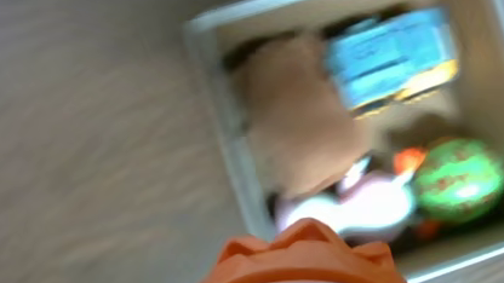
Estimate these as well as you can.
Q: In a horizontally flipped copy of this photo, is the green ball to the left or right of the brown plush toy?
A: left
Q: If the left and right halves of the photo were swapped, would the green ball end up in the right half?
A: no
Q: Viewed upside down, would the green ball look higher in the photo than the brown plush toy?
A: yes
